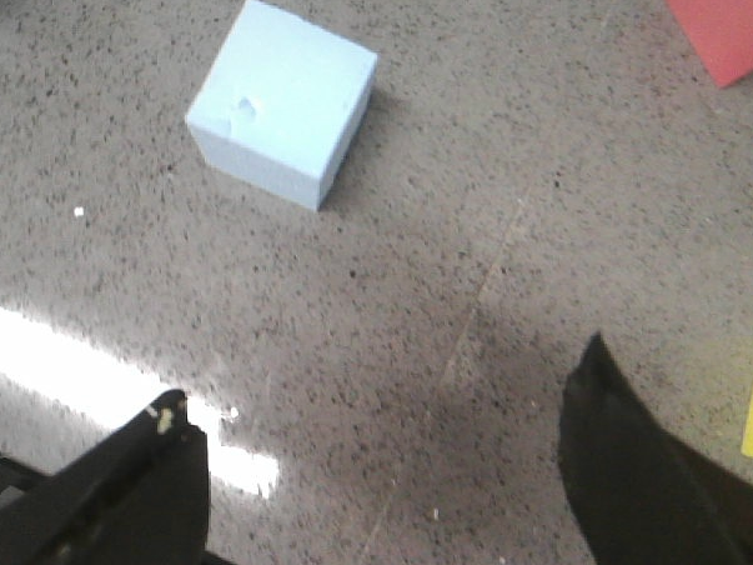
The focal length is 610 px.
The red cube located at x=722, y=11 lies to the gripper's right.
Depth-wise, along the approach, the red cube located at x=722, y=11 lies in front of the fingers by 24.3 centimeters.
